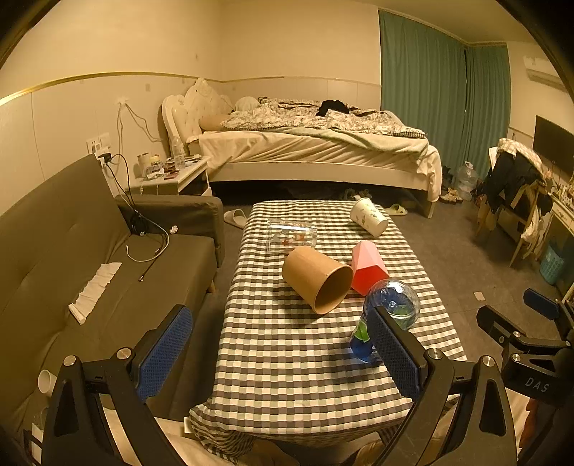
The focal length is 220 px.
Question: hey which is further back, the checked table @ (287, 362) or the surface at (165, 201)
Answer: The surface at (165, 201)

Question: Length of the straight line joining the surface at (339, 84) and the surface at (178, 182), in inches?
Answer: Approximately 98.6 inches

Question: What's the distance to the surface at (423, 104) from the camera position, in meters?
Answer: Approximately 2.175 meters

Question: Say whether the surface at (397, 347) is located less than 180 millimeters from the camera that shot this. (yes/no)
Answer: Yes

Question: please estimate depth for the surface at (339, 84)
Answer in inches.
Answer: Approximately 87.6 inches

